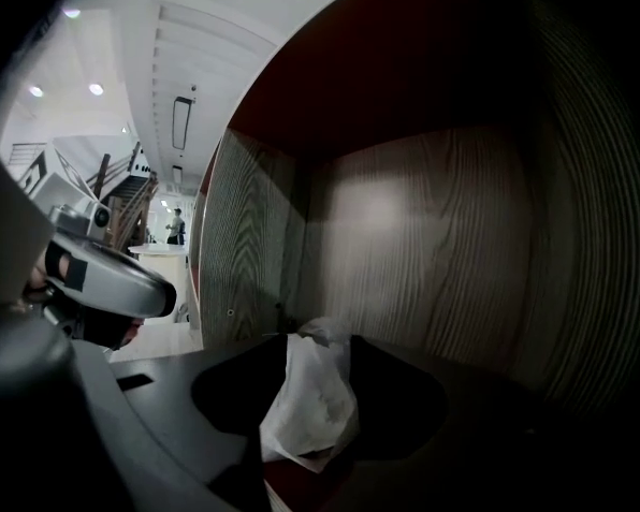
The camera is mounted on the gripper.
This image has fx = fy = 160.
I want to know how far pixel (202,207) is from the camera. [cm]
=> 37.6
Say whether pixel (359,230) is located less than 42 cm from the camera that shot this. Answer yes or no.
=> Yes.
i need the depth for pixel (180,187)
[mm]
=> 3913
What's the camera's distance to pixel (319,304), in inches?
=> 8.4
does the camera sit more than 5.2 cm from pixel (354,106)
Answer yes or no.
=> Yes.
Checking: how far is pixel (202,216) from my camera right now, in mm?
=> 379
